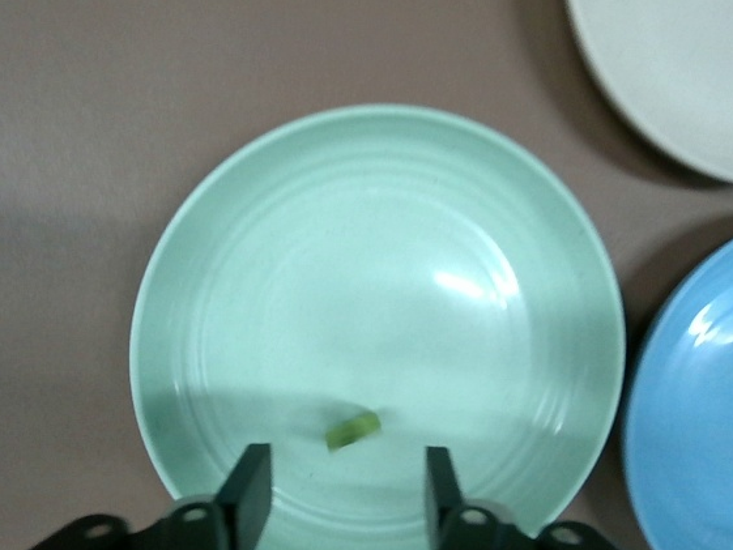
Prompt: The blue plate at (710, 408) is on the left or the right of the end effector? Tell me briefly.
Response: Right, as far as I can tell.

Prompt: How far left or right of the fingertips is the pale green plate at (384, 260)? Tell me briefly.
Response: 1.3 cm to the right or so.

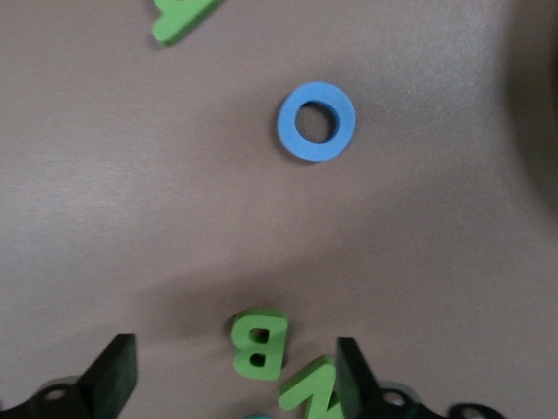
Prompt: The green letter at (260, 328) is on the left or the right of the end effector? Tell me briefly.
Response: Right, as far as I can tell.

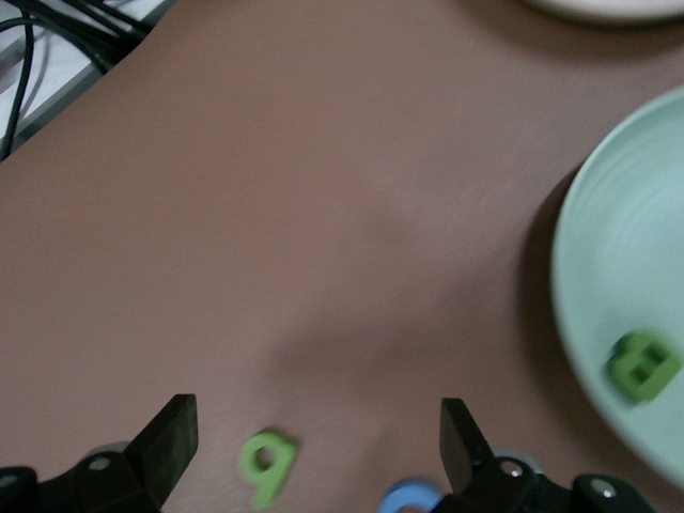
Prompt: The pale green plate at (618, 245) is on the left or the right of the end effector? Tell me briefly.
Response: Right, as far as I can tell.

